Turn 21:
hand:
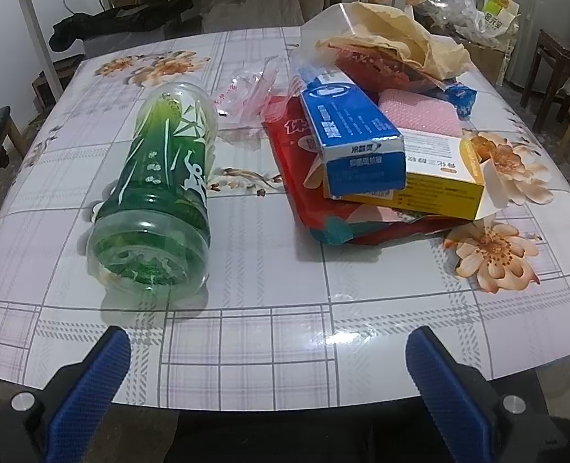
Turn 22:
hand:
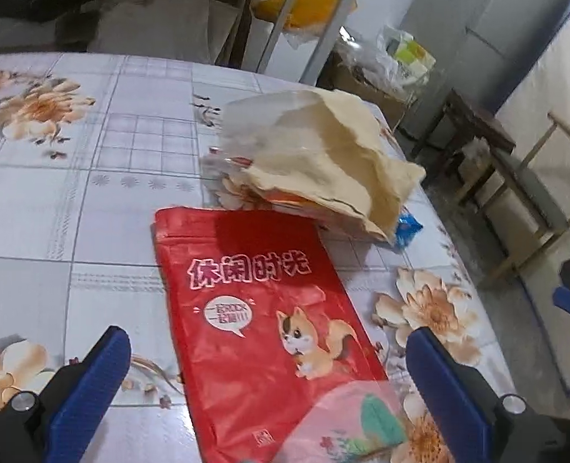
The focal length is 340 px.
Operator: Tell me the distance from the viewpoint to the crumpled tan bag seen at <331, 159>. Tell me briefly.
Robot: Depth: 0.242 metres.
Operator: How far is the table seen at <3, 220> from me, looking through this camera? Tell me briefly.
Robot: Depth: 0.191 metres.
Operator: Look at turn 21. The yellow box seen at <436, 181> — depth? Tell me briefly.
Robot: Close to 0.212 metres.
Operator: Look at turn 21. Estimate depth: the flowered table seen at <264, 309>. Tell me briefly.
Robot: About 0.200 metres from the camera.
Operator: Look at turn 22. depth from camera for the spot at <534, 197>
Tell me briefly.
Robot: Around 0.990 metres.
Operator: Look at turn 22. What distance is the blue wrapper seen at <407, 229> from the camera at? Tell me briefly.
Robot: 0.323 metres or so.
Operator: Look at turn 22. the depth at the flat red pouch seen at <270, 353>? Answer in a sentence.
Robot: I'd estimate 0.210 metres.
